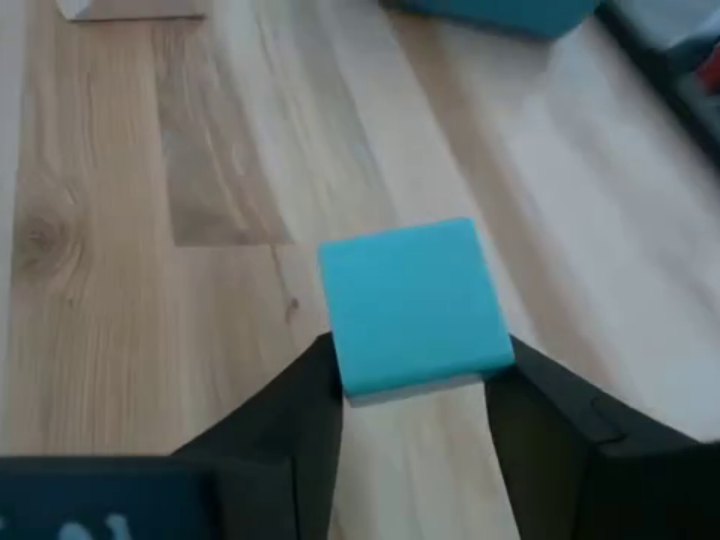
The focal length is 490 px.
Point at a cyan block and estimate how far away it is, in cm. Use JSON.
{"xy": [419, 329], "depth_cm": 8.3}
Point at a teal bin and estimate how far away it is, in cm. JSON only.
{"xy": [528, 21], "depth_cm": 31.8}
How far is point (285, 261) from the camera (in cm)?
16.7
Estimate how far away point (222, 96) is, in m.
0.198
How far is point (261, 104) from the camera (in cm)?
20.4
